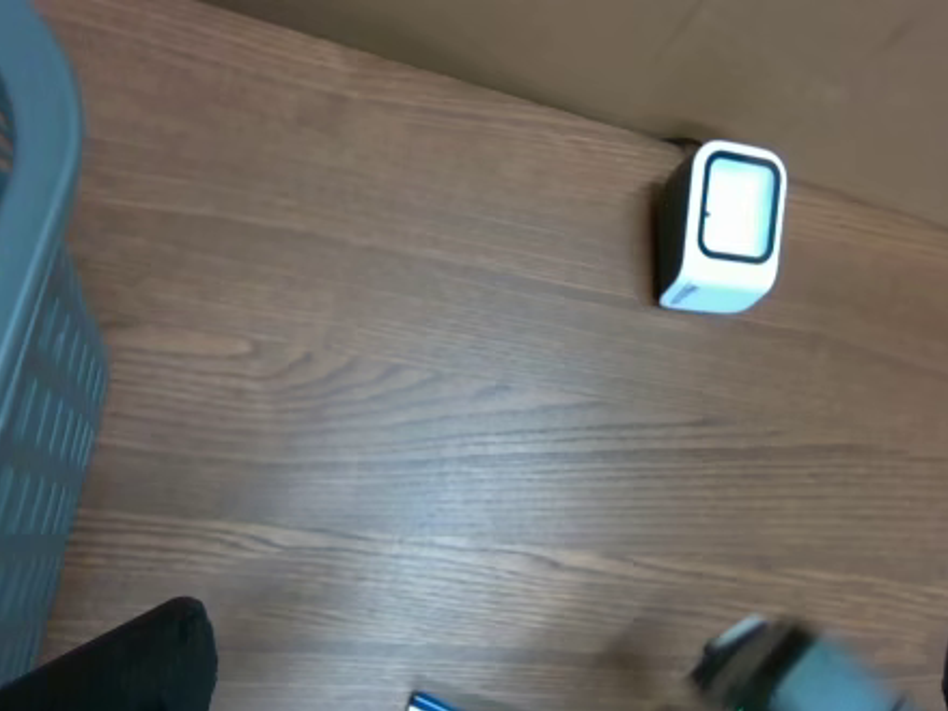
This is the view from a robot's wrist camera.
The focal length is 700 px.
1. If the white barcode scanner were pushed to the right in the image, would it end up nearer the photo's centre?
no
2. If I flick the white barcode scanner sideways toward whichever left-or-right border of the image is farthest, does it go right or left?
left
